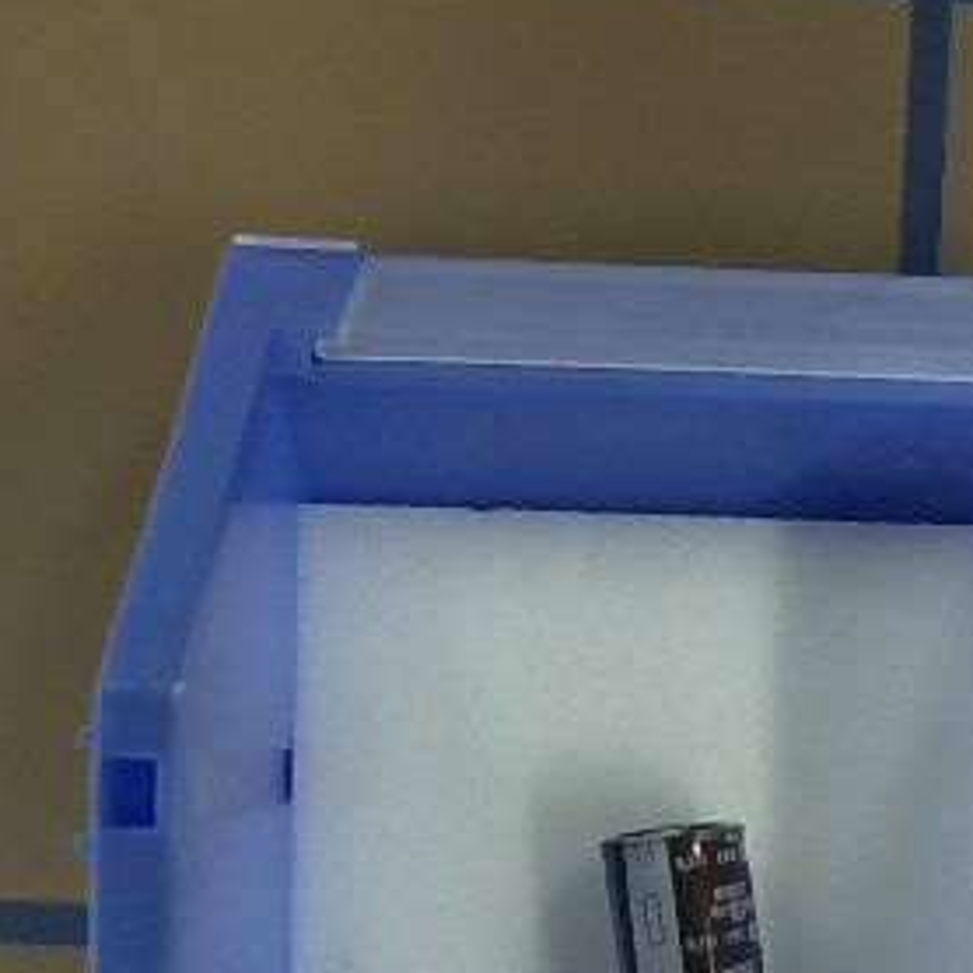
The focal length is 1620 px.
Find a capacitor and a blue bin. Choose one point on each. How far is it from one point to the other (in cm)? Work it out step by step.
Capacitor: pixel (680, 887), depth ≈ 33.1 cm
Blue bin: pixel (369, 379), depth ≈ 31.9 cm
Difference in the image plane ≈ 11.9 cm
Depth difference = 33.1 − 31.9 = 1.2 cm
Straight-line distance = √(difference in the image plane² + depth difference²) = √(11.9² + 1.2²) = 12.0 cm
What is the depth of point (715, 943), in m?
0.333
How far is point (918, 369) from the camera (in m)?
0.327
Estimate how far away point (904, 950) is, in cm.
36.6
